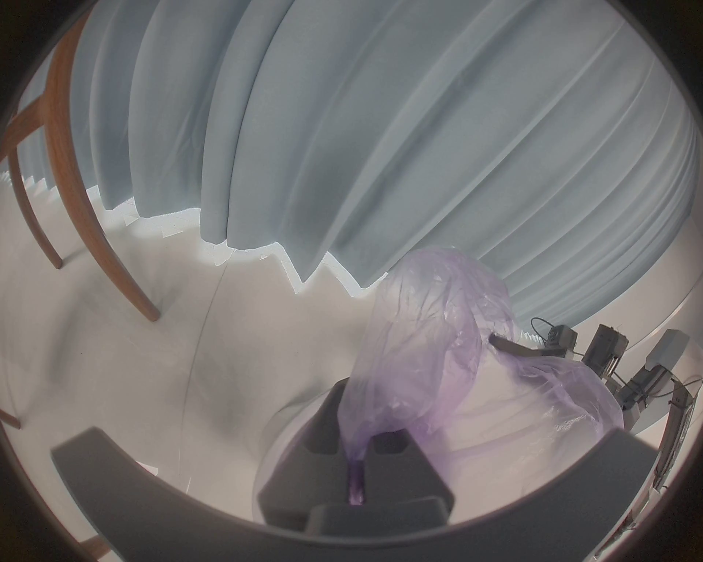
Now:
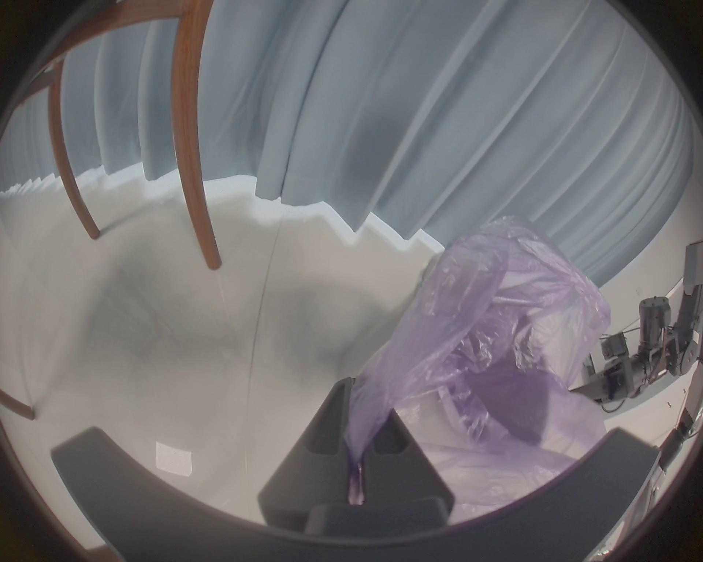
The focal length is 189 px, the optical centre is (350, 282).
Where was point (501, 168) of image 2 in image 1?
[479, 216]
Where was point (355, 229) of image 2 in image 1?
[304, 278]
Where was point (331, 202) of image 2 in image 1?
[284, 243]
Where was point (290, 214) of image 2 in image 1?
[237, 257]
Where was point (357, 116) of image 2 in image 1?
[308, 154]
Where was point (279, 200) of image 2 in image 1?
[225, 243]
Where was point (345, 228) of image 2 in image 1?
[294, 274]
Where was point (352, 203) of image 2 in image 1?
[301, 249]
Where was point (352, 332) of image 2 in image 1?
[282, 395]
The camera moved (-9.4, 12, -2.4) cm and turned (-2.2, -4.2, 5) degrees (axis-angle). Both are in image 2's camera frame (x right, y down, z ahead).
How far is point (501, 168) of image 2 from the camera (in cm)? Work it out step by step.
Match in image 1: (479, 216)
Lens distortion: too large to triangulate
Depth: about 40.3 cm
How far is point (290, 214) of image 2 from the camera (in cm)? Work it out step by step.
Match in image 1: (237, 257)
Lens distortion: too large to triangulate
Depth: about 47.5 cm
